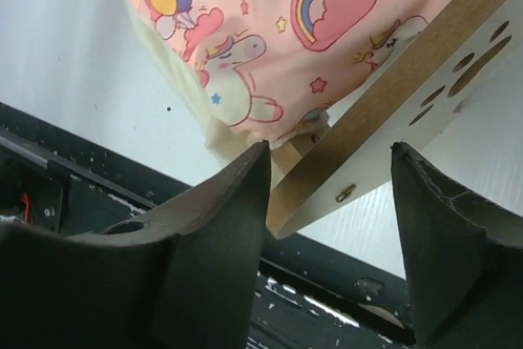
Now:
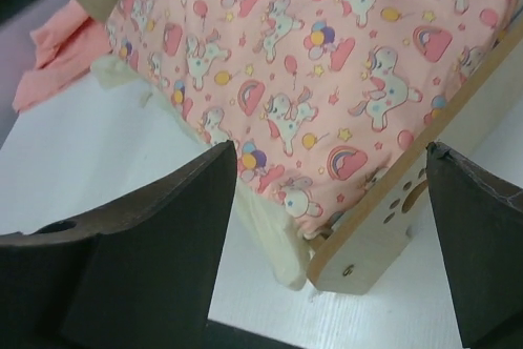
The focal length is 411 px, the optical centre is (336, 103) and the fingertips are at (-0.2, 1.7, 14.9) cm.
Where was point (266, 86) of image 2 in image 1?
out of view
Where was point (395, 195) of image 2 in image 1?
[435, 84]
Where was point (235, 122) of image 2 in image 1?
out of view
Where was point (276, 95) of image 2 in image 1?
out of view
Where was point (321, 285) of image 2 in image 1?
[298, 221]
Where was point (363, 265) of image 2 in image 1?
[370, 179]
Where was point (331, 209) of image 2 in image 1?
[301, 106]
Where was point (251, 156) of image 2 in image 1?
out of view
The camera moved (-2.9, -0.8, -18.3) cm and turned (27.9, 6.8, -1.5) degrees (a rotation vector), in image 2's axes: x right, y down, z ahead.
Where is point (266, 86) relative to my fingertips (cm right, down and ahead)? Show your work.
Same point in image 1: out of view, so can't triangulate
Depth: about 38.3 cm
Right of the camera = (x - centre x) * depth / focal length = (266 - 336) * 38.3 / 411 = -6.5 cm
Down from the camera = (y - centre y) * depth / focal length = (86 - 103) * 38.3 / 411 = -1.6 cm
From the fingertips = (right, down, depth) - fingertips = (-6.5, -1.6, 38.3) - (-0.2, 1.7, 14.9) = (-6.3, -3.3, 23.4) cm
Between the fingers? no
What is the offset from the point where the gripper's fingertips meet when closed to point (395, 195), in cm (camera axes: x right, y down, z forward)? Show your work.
Same point in image 1: (435, 84)
Lens distortion: small
With the camera's turn undone = (435, 84) rotated by (-27.9, -6.8, 1.5) degrees = (389, 297)
Shift in y = 297 - 195 = 102 px
Pixels from centre = 297 - 103 = 194 px
Depth = (focal length * move down - pixels from centre * move ahead) / shift = (411 * (-0.8) - 194 * (-18.3)) / 102 = (-328.8 - (-3550.2)) / 102 = 3221.4 / 102 = 31.6 cm
Right of the camera = (x - centre x) * depth / focal length = (395 - 336) * 31.6 / 411 = 4.5 cm
Down from the camera = (y - centre y) * depth / focal length = (195 - 103) * 31.6 / 411 = 7.1 cm
From the fingertips = (right, down, depth) - fingertips = (4.5, 7.1, 31.6) - (-0.2, 1.7, 14.9) = (4.7, 5.4, 16.7) cm
Between the fingers? no
